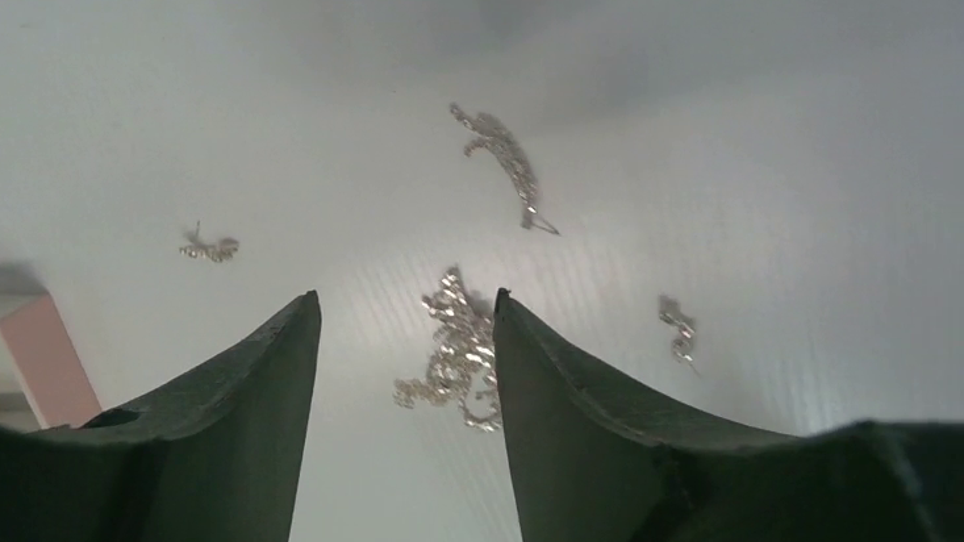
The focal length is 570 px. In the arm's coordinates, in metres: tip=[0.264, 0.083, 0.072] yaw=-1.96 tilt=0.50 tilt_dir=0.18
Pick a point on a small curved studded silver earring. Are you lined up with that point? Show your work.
Small curved studded silver earring: pixel (218, 250)
Spot straight below the gripper: (458, 209)
Offset right in the picture ≈ -0.105 m
Offset up in the picture ≈ -0.032 m
Picture right, in the arm's axes = (cos(yaw), sin(yaw)) = (cos(-1.96), sin(-1.96)) = (-0.379, -0.925)
Picture up, in the arm's axes = (-sin(yaw), cos(yaw)) = (0.925, -0.379)
Move = offset right × picture right + offset up × picture up = -0.105 × (-0.379, -0.925) + (-0.032) × (0.925, -0.379) = (0.010, 0.109) m
Target = tip + move = (0.264, 0.083) + (0.010, 0.109) = (0.274, 0.192) m
Length of the move = √(0.010² + 0.109²) = 0.109 m
Lined up (within 0.02 m)? 0.109 ≥ 0.02, so no
